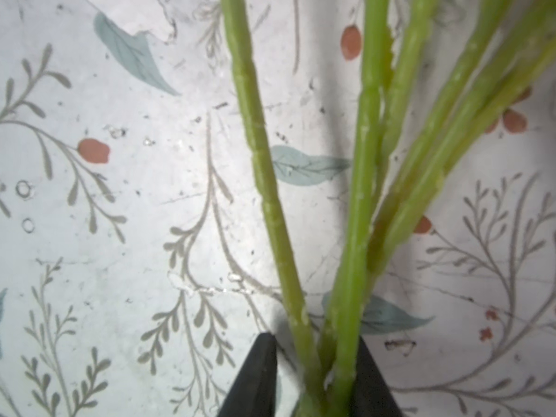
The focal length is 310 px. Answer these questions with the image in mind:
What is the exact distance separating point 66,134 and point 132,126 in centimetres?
2.4

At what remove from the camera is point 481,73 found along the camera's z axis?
0.071m

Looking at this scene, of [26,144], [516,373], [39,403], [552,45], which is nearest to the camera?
[552,45]

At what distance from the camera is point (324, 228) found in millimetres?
93

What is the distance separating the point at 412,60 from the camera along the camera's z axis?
74mm

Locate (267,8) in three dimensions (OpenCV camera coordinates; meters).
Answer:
(-0.003, -0.051, 0.082)

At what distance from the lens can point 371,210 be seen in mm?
82

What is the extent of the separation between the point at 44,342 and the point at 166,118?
0.306 ft

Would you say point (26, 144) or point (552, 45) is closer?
point (552, 45)

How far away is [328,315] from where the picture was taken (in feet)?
0.322

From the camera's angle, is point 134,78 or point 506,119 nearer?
point 506,119

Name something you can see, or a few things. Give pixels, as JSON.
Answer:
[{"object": "stems", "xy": [364, 143]}]

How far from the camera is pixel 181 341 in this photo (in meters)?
0.115

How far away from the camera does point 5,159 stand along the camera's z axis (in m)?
0.114

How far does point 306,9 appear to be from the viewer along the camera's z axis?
3.12 inches

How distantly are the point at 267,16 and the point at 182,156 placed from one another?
4.6 cm

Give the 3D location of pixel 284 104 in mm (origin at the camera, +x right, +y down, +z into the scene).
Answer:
(2, -28, 87)

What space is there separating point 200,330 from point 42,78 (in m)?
0.090
